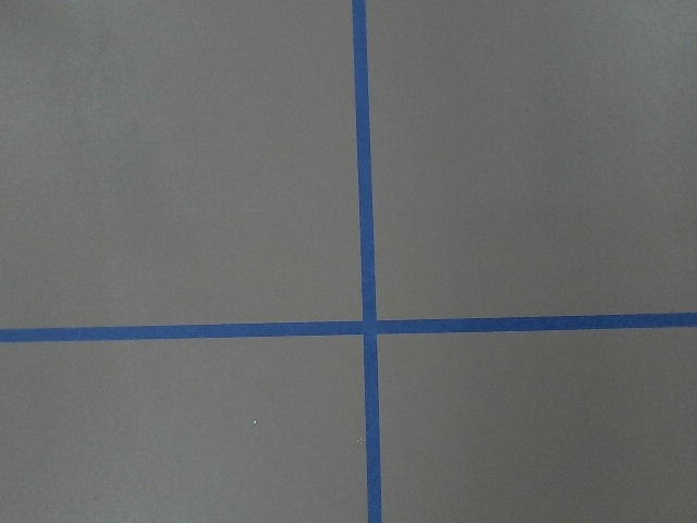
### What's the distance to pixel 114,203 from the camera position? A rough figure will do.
Estimated at 38 cm.

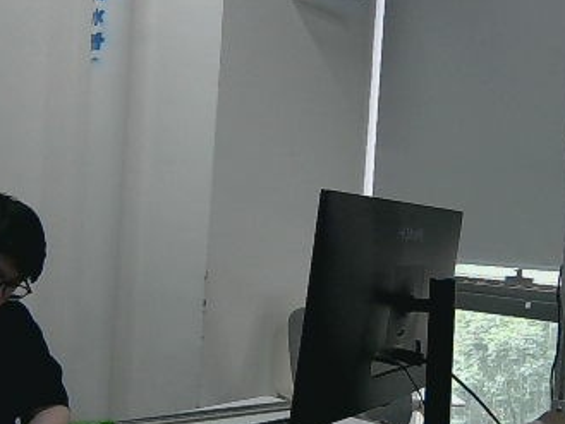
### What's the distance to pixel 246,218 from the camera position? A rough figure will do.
Estimated at 259 cm.

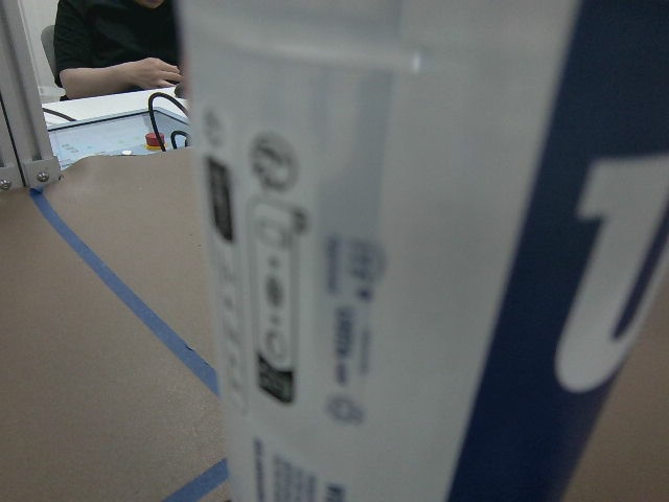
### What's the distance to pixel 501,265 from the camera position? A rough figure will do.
Estimated at 7 cm.

